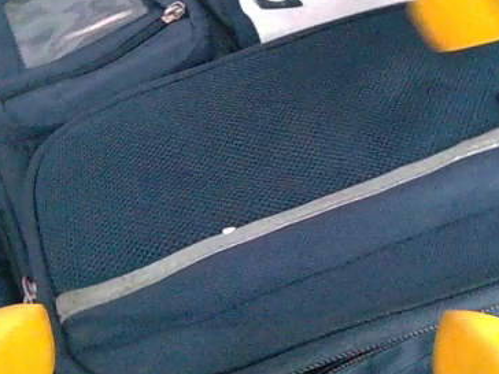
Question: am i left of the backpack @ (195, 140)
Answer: Nope

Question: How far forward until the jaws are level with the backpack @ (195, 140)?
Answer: 4.9 inches

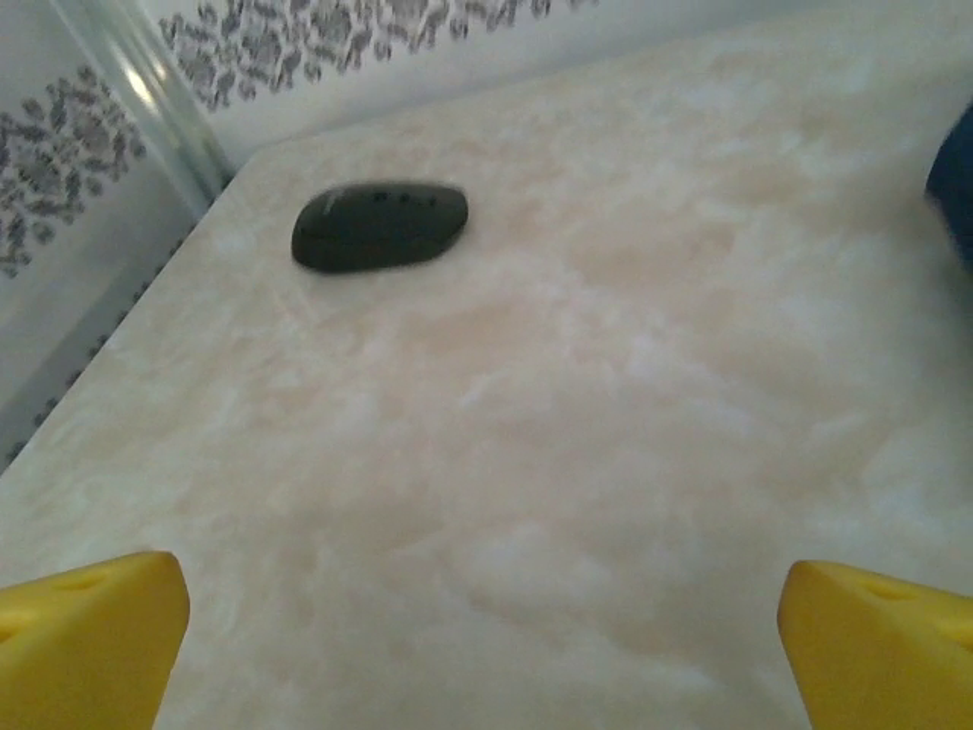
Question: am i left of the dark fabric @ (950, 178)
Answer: Yep

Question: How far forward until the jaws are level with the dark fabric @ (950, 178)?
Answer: 4.4 inches

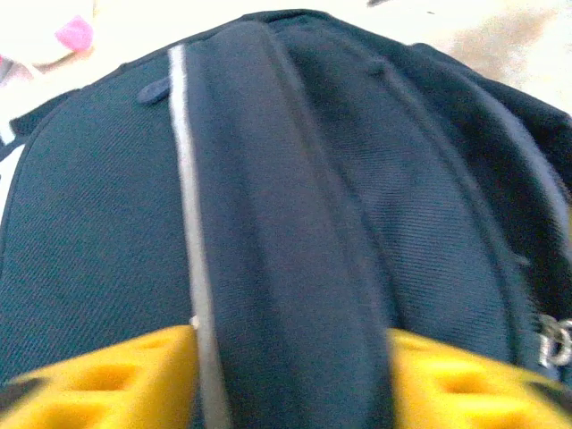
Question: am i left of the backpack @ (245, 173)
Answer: Nope

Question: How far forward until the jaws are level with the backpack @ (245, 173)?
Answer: 1.0 inches

